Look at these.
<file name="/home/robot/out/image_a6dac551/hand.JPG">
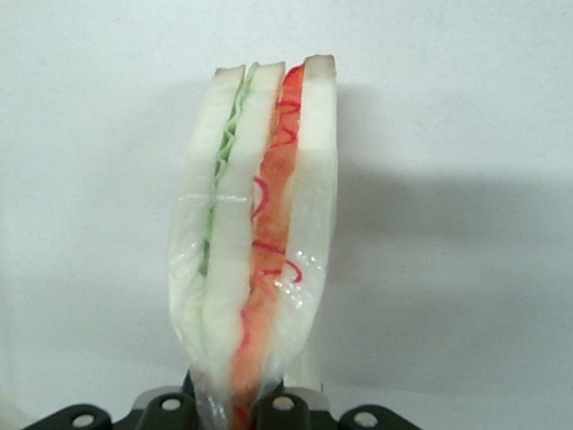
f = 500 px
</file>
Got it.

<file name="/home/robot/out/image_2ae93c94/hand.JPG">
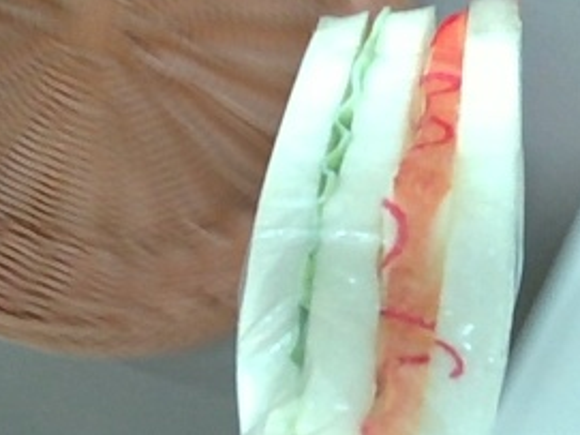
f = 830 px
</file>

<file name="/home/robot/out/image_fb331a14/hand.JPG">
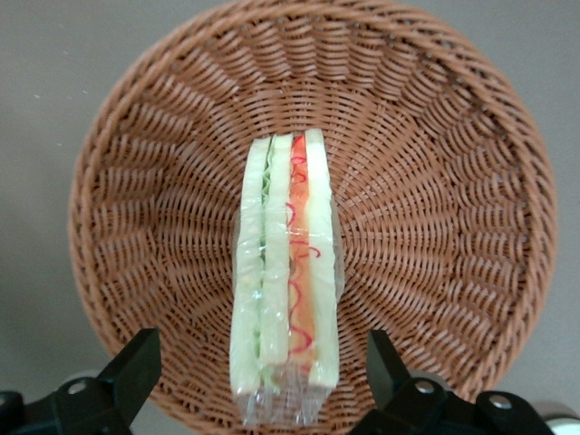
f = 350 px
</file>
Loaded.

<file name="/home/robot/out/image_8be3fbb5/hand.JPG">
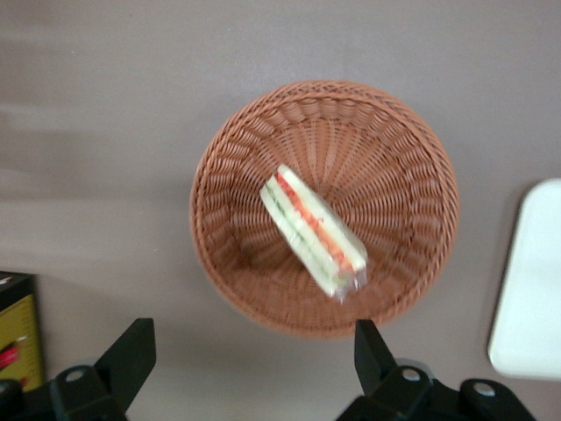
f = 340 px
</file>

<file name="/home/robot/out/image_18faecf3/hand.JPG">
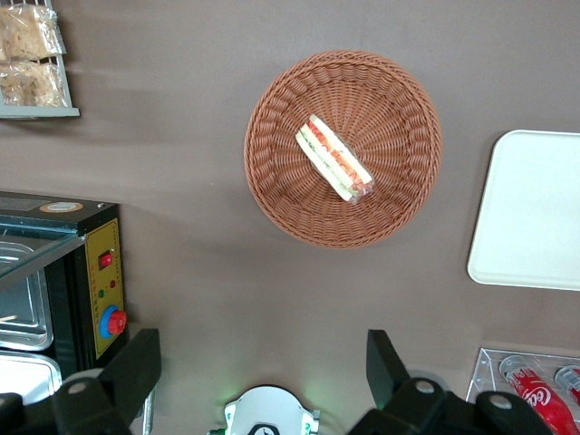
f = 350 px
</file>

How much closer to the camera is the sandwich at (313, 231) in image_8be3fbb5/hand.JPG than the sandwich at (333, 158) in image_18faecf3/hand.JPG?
0.156 meters
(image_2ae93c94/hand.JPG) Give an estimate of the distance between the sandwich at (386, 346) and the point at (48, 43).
0.329 meters
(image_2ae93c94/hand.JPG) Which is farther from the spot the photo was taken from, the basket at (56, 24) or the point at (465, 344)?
the basket at (56, 24)
